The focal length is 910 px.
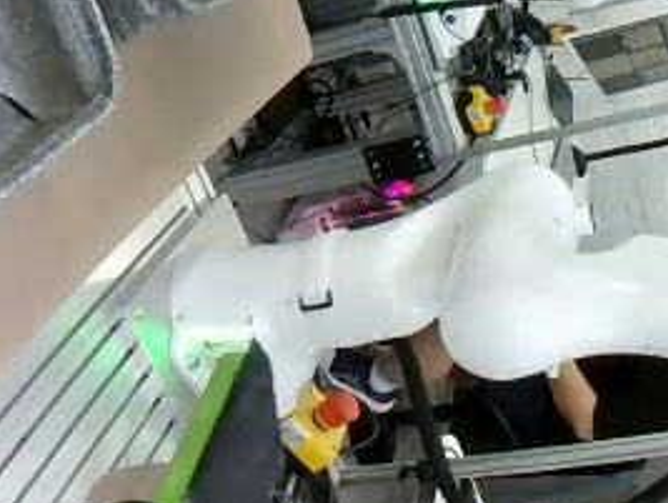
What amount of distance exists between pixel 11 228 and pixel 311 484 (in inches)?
23.84

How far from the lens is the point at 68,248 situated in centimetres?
59.6

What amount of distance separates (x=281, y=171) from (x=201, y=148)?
4.429 feet

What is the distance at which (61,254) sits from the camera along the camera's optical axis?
58.6cm

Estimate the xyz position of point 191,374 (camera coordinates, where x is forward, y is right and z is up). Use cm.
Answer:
(89.8, -14.4, -12.3)

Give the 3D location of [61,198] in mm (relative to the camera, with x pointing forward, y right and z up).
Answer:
(595, -184, 32)

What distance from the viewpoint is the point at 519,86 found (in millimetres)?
2297

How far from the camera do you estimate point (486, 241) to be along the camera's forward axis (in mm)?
765

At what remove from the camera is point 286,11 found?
0.942 metres

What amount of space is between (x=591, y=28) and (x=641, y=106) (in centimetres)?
46.9

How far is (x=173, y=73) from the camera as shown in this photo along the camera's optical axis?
733 mm

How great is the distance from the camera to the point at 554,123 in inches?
101.22

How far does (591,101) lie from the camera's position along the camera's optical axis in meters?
2.813

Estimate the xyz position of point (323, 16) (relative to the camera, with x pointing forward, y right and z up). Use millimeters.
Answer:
(2115, -31, 556)

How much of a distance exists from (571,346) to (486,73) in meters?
1.443

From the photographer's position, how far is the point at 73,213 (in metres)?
0.605

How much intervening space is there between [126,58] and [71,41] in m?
0.145

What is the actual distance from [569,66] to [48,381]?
2.268 meters
